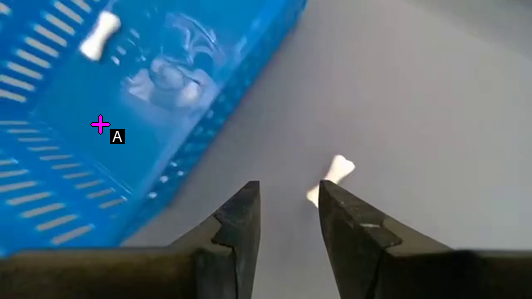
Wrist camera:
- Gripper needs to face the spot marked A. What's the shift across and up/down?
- 3.7 inches left and 0.8 inches up
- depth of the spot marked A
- 5.3 inches
